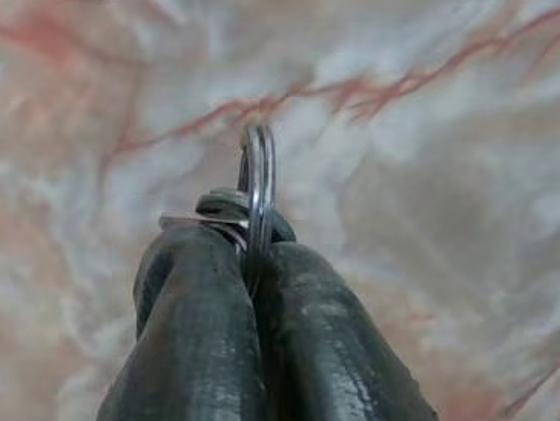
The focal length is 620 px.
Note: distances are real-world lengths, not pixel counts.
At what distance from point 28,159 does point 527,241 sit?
287 mm

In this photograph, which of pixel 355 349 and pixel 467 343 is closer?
pixel 355 349

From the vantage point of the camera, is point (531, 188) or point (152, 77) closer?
point (152, 77)

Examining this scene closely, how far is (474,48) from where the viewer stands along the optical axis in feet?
1.072

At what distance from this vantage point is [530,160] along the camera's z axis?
1.181ft

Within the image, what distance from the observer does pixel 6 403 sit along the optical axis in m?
0.349

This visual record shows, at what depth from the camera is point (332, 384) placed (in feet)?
0.201

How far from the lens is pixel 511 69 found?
0.336m

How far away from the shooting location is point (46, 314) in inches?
13.04

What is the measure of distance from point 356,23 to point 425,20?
0.035m

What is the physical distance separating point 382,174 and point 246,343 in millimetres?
286

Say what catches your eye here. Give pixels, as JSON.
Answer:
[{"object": "key ring", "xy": [258, 185]}]

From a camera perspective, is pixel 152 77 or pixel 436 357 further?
pixel 436 357

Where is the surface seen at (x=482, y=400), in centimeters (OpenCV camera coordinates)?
(13.6, 12.9, 42.6)

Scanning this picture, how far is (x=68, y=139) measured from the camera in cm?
29.7

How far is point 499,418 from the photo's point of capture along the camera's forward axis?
0.438 meters

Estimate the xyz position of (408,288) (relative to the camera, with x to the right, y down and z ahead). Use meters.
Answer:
(0.075, 0.046, 0.375)

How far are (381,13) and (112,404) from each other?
281 mm
